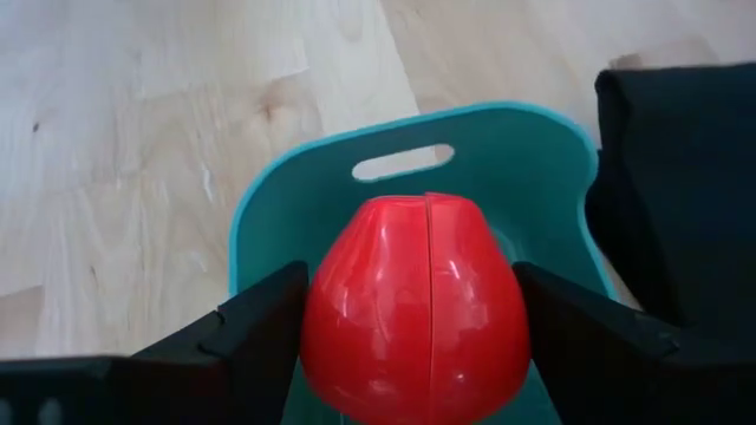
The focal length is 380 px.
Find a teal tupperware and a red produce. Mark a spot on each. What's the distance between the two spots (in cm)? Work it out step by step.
Teal tupperware: at (300, 194), depth ≈ 12.0 cm
Red produce: at (412, 308), depth ≈ 8.1 cm
Offset in the image plane ≈ 4.1 cm
Depth offset = 12.0 - 8.1 = 3.9 cm
Straight-line distance = √(offset in the image plane² + depth offset²) = √(4.1² + 3.9²) = 5.7 cm
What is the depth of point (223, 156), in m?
0.18
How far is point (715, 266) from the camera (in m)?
0.12
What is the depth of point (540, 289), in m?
0.09
